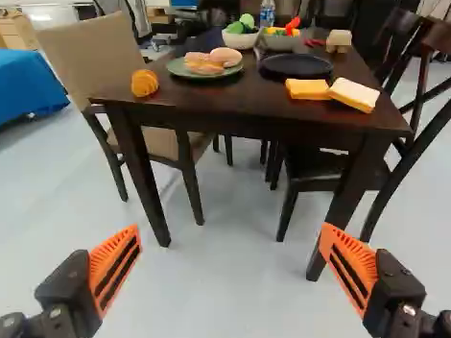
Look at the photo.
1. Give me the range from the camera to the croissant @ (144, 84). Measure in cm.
That's 57.4 centimeters.
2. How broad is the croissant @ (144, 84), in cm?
Probably around 6.9 centimeters.
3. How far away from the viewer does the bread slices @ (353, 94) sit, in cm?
Depth: 54.0 centimeters.
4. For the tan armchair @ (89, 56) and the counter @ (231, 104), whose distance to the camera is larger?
The tan armchair, I'd say.
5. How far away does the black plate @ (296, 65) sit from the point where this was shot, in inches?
About 31.0 inches.
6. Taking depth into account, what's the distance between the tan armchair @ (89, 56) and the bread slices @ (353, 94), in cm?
It's about 94.2 centimeters.
